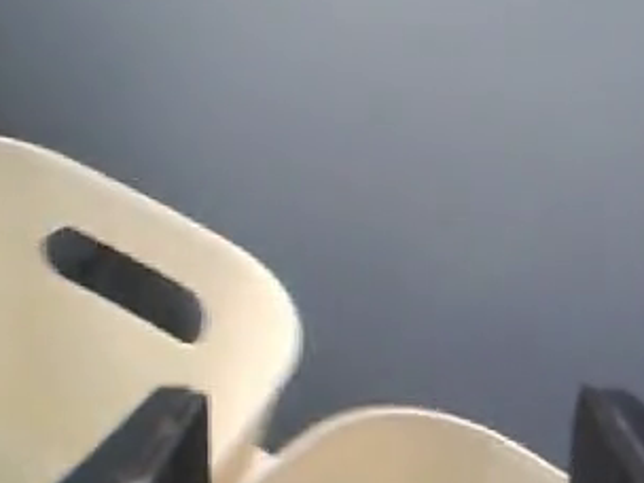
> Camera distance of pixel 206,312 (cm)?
Around 39.4 cm
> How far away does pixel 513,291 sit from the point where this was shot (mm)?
Around 763 mm
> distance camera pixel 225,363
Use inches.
Around 15.0 in
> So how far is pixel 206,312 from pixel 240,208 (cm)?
Around 51.5 cm
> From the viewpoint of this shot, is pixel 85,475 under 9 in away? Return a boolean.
True
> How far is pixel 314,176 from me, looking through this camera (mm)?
Around 840 mm
